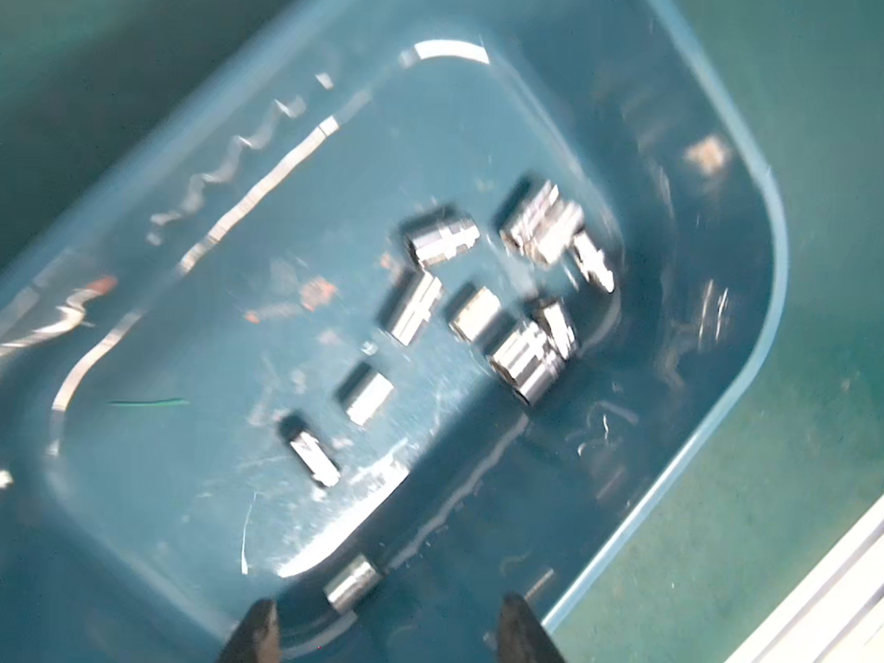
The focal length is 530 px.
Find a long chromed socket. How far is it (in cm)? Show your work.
Pixel: (421, 297)
Edges: (398, 341), (432, 276)
Apparent size = sqrt((432 - 398)**2 + (341 - 276)**2) = 73 px
True size ~ 2.7 cm
Distance from the camera = focal length * true size / apparent size = 530 * 2.7 / 73 = 19.6 cm
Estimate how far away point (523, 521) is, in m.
0.193
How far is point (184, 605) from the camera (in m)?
0.189
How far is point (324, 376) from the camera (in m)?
0.197
